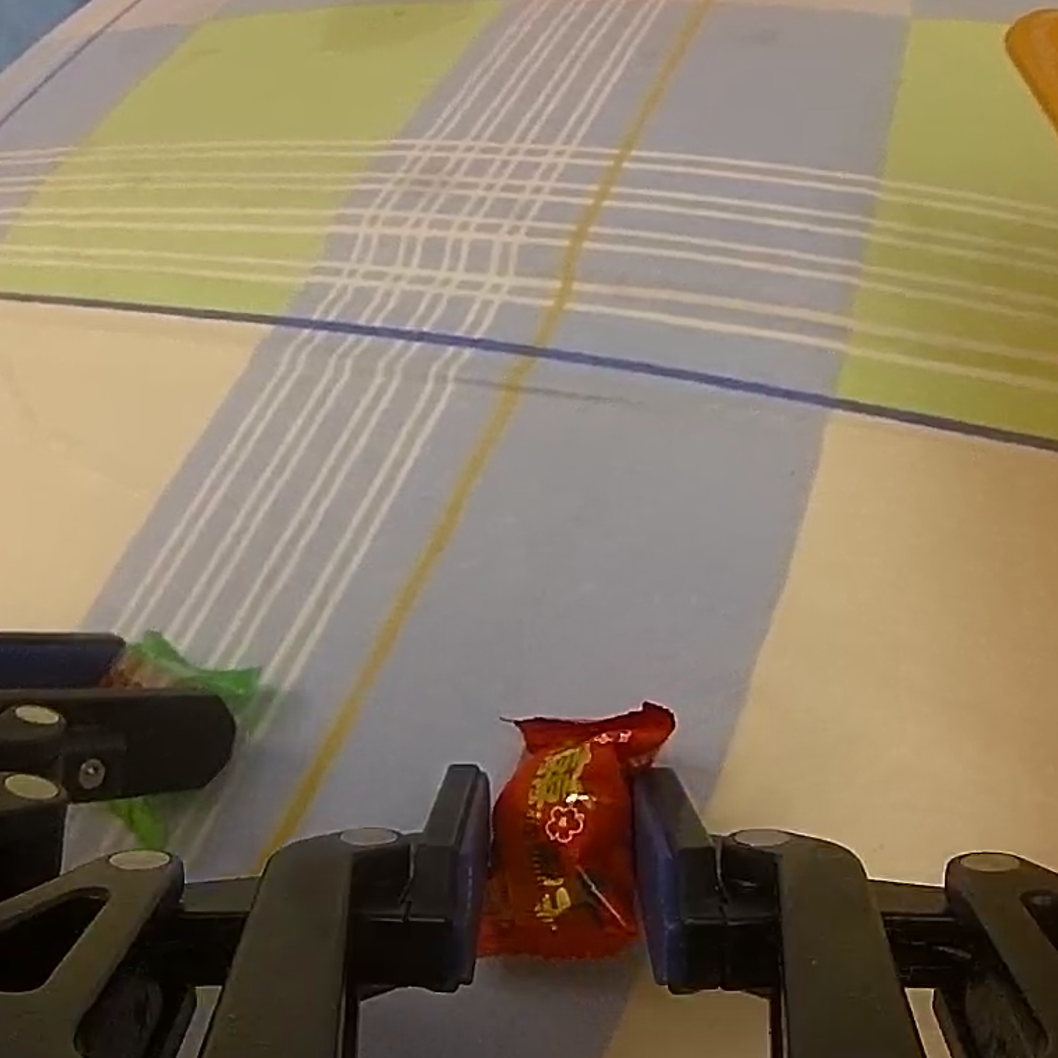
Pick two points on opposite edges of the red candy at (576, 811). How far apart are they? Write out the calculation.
Actual size ≈ 3.5 cm
Endpoints: (549, 964), (593, 720)
Size in the image = √((593 − 549)² + (964 − 720)²) = 248 px
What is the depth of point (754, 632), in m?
0.190
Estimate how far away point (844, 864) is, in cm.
9.0
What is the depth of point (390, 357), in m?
0.252
